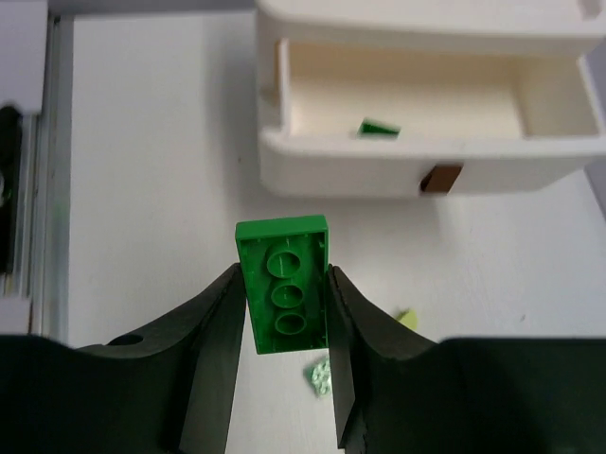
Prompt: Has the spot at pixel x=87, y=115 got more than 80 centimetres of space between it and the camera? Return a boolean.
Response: false

